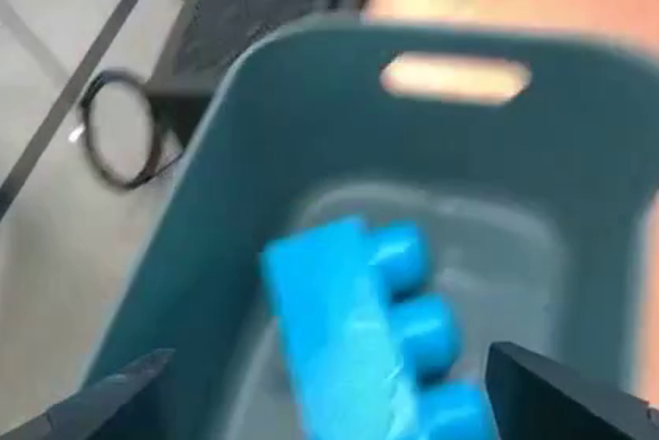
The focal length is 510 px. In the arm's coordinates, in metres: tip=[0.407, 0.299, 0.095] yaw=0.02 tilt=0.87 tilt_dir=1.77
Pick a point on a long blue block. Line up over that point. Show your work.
Long blue block: at (388, 395)
Going straight down, the gripper lands at: (349, 426)
Offset right in the image ≈ 0.012 m
Offset up in the image ≈ 0.009 m
Image right, in the arm's axes = (cos(yaw), sin(yaw)) = (cos(0.02), sin(0.02)) = (1.000, 0.020)
Image up, in the arm's axes = (-sin(yaw), cos(yaw)) = (-0.020, 1.000)
Move = offset right · image right + offset up · image up = 0.012 · (1.000, 0.020) + 0.009 · (-0.020, 1.000) = (0.012, 0.009) m
Target = tip + move = (0.407, 0.299) + (0.012, 0.009) = (0.419, 0.308) m
Distance to move = √(0.012² + 0.009²) = 0.015 m
Lined up already (within 0.02 m)? 0.015 < 0.02, so yes
